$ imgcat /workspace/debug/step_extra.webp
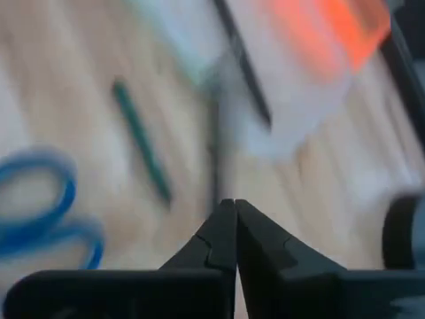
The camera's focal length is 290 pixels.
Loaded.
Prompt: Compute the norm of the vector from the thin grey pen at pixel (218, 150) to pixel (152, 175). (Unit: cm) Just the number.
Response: 5.6

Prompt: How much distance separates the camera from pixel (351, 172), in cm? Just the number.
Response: 29.1

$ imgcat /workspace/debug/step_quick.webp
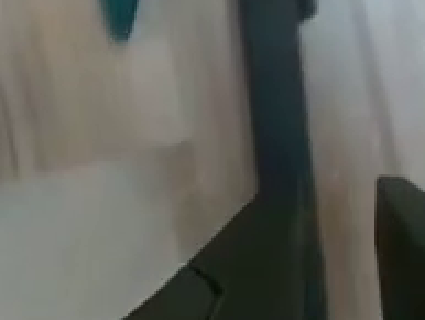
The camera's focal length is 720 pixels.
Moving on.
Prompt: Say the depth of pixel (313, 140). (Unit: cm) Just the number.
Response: 12.7

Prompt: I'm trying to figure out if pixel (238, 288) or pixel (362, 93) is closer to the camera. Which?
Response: pixel (238, 288)

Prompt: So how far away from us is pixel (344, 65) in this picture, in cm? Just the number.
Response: 12.6

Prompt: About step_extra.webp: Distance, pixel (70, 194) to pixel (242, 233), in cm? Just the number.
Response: 11.9

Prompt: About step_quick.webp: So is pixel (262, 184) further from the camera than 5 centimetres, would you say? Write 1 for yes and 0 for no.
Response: 1

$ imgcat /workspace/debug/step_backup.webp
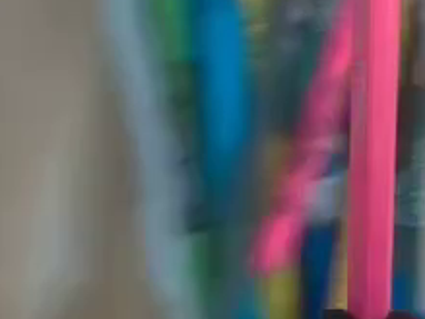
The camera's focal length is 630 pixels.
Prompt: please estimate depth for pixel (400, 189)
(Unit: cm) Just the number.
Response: 20.7

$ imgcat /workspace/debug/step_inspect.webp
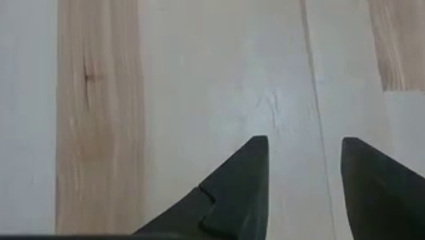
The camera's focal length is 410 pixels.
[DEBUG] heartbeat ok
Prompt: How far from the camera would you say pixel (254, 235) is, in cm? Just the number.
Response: 7.9

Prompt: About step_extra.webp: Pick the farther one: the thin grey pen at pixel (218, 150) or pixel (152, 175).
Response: thin grey pen at pixel (218, 150)

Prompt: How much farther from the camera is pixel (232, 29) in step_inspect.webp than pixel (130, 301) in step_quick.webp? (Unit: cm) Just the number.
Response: 9.2

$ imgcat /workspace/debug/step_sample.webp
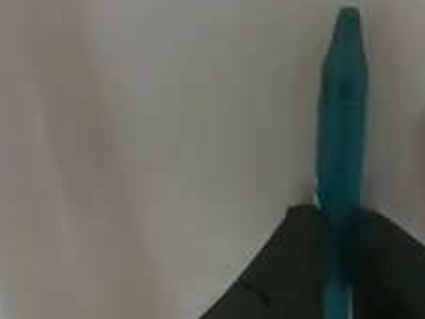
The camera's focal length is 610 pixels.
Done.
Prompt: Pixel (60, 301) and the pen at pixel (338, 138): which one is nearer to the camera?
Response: pen at pixel (338, 138)

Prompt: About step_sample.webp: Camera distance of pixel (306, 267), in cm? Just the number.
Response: 7.9

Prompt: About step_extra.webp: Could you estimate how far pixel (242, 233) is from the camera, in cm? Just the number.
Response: 8.3

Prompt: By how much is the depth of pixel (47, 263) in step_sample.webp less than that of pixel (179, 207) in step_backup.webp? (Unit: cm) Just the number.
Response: 6.0

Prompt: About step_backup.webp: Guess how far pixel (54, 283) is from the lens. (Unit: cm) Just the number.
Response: 17.7

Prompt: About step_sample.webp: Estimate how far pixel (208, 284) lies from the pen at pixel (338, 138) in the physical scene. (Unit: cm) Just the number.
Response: 3.8

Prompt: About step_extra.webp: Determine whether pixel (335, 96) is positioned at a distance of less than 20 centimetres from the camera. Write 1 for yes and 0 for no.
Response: 0

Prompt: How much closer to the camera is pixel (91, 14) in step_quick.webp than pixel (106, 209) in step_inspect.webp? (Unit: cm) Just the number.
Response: 7.3

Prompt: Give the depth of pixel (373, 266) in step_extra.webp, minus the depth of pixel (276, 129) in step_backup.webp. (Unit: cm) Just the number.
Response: 9.3

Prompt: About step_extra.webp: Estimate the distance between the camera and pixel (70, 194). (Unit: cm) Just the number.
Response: 16.1

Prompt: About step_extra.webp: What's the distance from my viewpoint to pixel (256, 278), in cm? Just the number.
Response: 7.2

